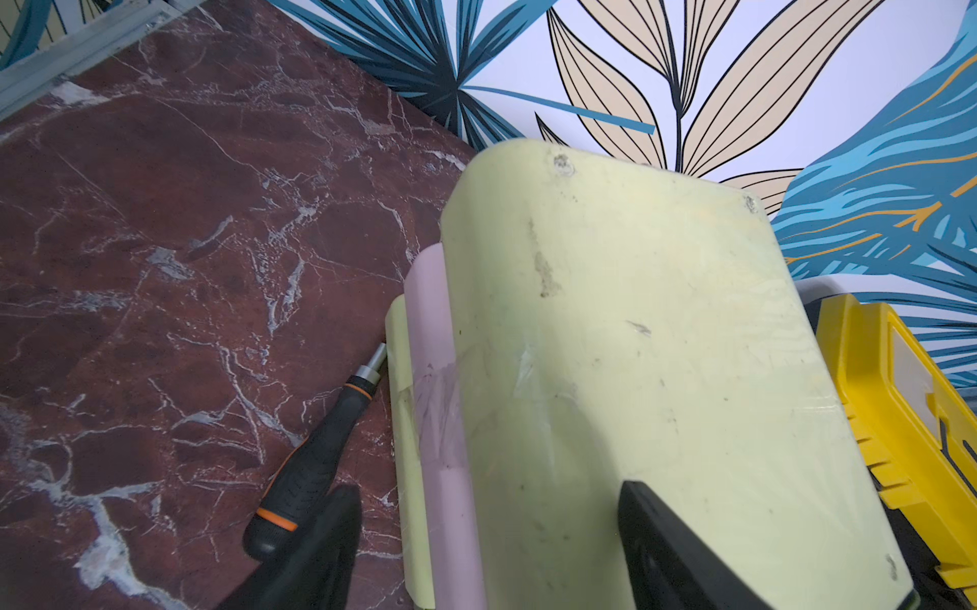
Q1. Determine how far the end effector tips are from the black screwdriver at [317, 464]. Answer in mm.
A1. From the end effector fingertips to the black screwdriver at [317, 464] it is 193 mm.

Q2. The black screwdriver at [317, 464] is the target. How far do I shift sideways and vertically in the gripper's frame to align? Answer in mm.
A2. The alignment correction needed for the black screwdriver at [317, 464] in gripper coordinates is 118 mm to the left and 113 mm down.

